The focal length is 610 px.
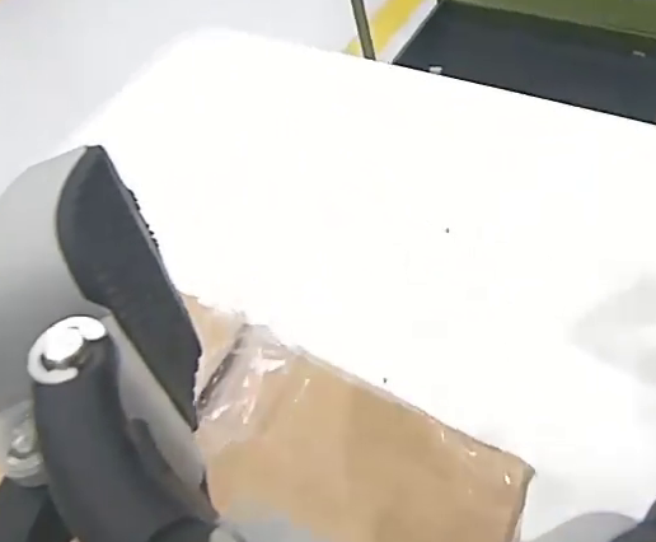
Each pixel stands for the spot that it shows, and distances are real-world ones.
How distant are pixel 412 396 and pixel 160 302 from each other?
31.5cm

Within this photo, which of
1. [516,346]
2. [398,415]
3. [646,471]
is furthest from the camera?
[516,346]

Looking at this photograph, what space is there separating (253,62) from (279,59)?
0.03 m

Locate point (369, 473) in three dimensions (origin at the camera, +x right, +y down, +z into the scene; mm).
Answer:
(15, 69, 224)

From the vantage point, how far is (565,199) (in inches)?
18.02

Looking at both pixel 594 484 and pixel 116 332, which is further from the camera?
pixel 594 484

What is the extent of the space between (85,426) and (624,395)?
14.43 inches

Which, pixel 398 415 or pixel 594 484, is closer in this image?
pixel 398 415

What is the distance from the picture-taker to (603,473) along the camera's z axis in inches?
13.92

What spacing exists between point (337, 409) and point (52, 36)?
206.7 cm

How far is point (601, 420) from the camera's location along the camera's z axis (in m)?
0.37

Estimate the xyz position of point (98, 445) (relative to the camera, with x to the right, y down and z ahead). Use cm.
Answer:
(-2.6, 2.0, 7.9)

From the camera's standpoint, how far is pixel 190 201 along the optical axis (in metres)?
0.55

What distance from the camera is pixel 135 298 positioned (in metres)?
0.11

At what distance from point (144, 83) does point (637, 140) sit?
0.50m

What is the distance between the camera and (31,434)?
92mm

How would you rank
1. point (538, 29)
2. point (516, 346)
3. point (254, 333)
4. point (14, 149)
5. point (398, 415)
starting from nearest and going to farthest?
point (398, 415), point (254, 333), point (516, 346), point (538, 29), point (14, 149)

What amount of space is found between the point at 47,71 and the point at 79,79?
128mm

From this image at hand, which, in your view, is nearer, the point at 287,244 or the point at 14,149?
the point at 287,244

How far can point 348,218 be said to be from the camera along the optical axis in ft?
1.63

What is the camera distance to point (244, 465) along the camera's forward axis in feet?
0.77

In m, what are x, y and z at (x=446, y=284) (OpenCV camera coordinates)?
(0.086, 0.010, 0.445)

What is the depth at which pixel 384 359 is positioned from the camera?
0.43m
